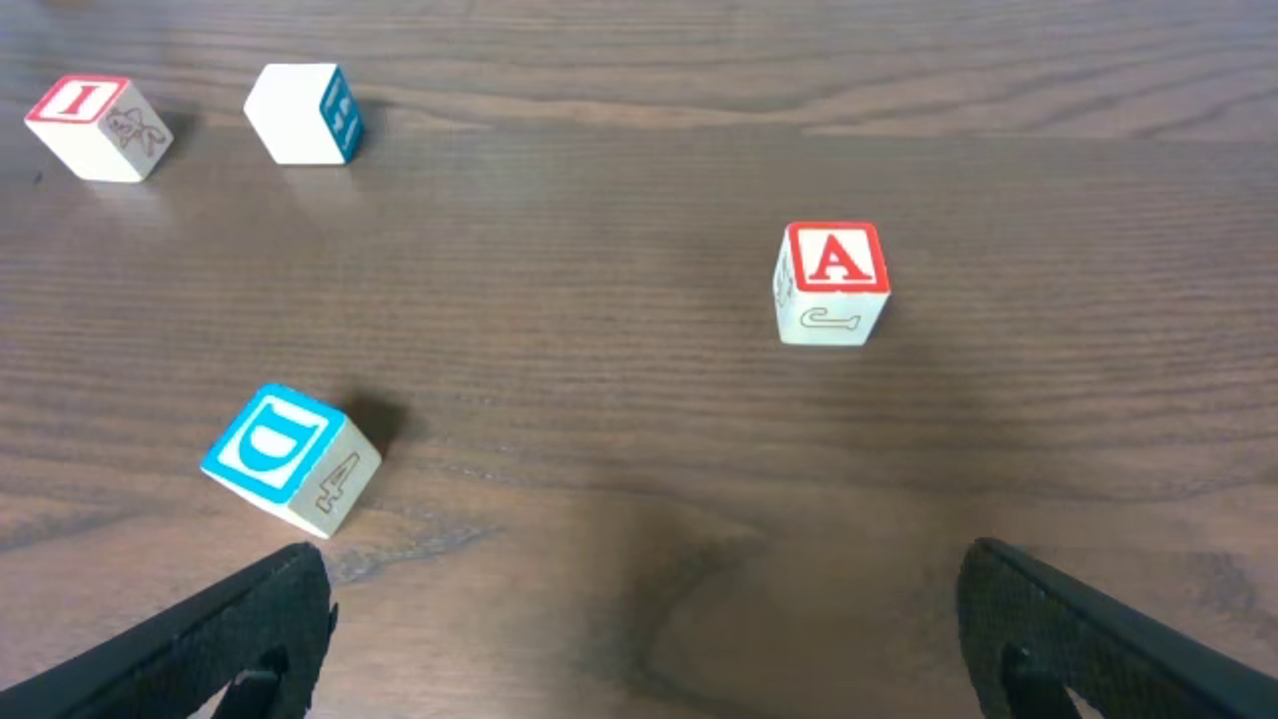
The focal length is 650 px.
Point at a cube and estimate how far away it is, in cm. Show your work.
Position in the image: (831, 288)
Endpoints: (831, 222), (831, 344)
Span in pixels = 344 - 222 = 122 px
Physical span ~ 4.1 cm
Depth = focal length * physical span / span in pixels = 650 * 4.1 / 122 = 21.8 cm
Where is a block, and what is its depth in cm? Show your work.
Position in the image: (294, 460)
Endpoints: (236, 419), (355, 495)
Span in pixels = sqrt((355 - 236)**2 + (495 - 419)**2) = 141 px
Physical span ~ 3.9 cm
Depth = focal length * physical span / span in pixels = 650 * 3.9 / 141 = 18.0 cm
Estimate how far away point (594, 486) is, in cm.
20.0
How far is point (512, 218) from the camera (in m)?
0.26
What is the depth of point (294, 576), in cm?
8.5
